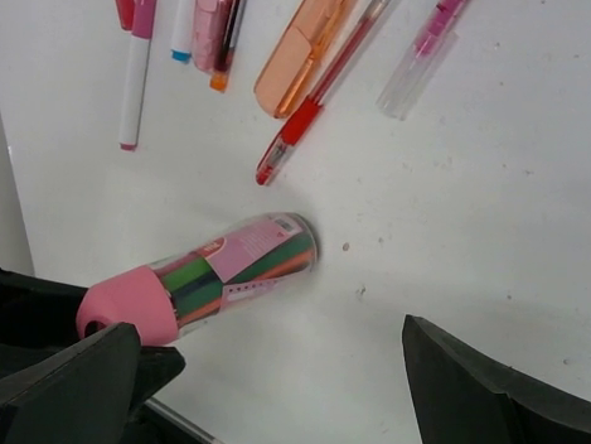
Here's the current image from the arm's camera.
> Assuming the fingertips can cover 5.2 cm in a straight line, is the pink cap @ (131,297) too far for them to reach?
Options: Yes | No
Yes
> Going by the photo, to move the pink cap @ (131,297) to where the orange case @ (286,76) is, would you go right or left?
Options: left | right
right
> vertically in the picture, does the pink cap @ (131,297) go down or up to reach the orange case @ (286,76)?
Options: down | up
up
